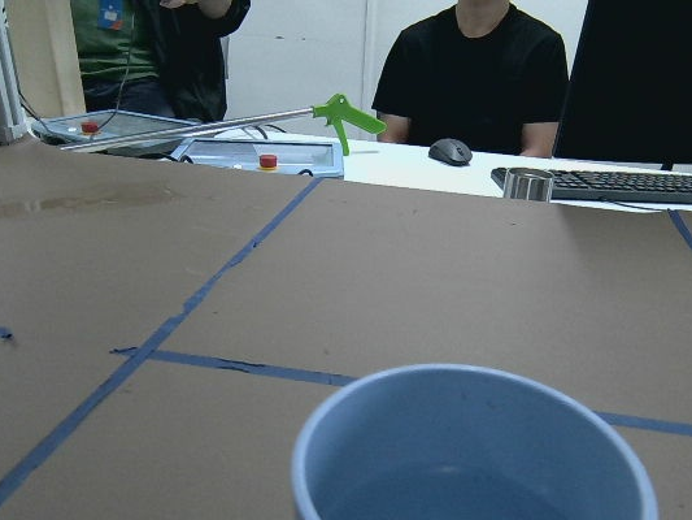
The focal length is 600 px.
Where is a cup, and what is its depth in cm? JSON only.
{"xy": [464, 494], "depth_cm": 17.7}
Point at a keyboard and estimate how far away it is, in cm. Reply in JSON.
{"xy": [571, 185], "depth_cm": 106.9}
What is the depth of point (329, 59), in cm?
241.7
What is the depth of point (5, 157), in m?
0.682
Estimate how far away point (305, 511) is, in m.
0.113
